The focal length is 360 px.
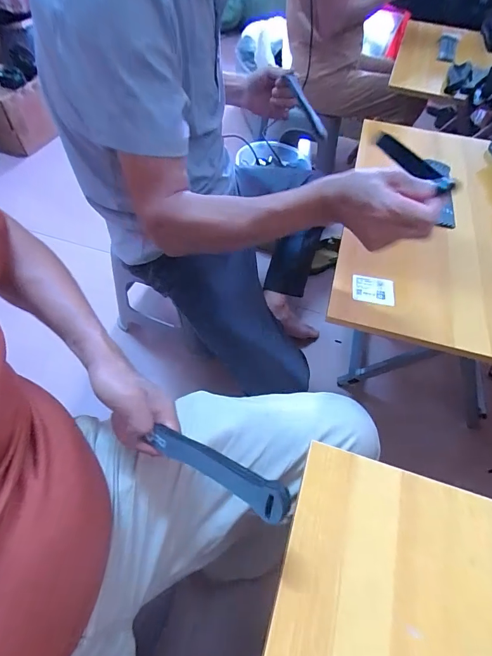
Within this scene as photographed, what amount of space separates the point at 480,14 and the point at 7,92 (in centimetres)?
222.4

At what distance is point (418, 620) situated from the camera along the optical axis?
0.307 m

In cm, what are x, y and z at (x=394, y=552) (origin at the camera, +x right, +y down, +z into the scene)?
(13.9, 21.0, 33.5)

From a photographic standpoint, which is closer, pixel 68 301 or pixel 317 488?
pixel 317 488

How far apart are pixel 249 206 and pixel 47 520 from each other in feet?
1.268

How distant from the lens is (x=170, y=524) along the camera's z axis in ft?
1.369

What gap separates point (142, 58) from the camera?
0.395 metres

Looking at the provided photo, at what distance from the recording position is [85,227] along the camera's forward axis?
1681 millimetres

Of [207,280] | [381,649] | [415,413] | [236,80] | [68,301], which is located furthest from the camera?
[415,413]

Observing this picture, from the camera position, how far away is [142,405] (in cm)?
35.8

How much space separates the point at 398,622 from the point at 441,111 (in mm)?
2480

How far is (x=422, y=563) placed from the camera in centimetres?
33.0

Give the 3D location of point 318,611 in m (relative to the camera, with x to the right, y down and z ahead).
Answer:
(0.062, 0.244, 0.307)

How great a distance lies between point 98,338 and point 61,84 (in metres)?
0.355

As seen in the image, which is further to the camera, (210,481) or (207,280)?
(207,280)

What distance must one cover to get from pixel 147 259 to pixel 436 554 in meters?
0.625

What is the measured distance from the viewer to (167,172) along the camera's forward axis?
1.509ft

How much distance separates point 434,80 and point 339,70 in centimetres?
34.2

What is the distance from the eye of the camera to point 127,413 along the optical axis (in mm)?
352

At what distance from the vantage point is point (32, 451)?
0.299 m

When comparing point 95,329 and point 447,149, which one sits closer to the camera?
point 95,329

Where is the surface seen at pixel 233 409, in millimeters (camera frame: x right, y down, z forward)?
(-16, 105, 459)

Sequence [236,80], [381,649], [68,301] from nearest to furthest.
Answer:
[381,649] < [68,301] < [236,80]
